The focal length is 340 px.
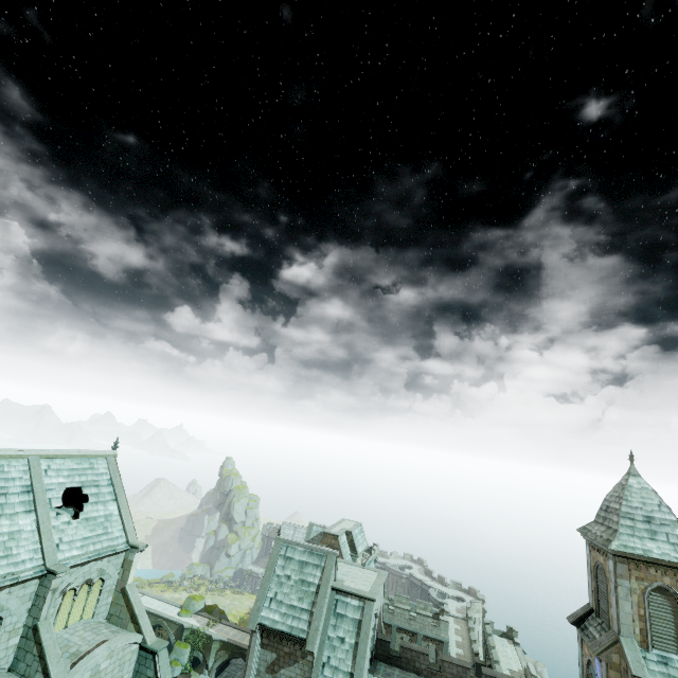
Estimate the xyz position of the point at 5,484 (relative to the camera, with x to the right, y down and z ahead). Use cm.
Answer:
(-2036, 890, 2072)

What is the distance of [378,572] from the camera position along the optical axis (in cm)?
3153

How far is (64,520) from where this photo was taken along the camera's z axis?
22.4 m

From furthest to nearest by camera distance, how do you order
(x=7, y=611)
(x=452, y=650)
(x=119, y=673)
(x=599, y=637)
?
(x=452, y=650)
(x=599, y=637)
(x=119, y=673)
(x=7, y=611)

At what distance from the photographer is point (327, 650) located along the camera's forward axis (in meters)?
24.9

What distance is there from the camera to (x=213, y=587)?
239 ft

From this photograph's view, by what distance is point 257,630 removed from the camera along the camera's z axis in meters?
25.5

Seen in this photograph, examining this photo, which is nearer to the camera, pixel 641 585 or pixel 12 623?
pixel 12 623

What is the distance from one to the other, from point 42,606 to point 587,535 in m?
35.9

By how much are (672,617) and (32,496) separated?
40.5 metres

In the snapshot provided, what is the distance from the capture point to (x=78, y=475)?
988 inches

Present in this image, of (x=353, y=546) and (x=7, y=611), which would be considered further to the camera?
(x=353, y=546)

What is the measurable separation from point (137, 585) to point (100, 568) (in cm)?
6363

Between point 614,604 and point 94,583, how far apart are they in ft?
113

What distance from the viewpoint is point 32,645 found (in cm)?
1856

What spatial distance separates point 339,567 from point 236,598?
188ft

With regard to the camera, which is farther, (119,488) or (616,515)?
(119,488)

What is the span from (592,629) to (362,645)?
16091 millimetres

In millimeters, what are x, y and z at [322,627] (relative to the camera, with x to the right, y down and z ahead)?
(-1243, 21861, 25672)

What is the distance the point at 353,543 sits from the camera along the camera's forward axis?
1917 inches

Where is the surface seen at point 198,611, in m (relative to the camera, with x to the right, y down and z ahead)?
(-22.63, 43.98, 54.66)

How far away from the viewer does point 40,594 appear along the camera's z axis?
1936cm

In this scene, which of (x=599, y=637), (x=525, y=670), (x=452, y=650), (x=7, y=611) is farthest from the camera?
(x=452, y=650)
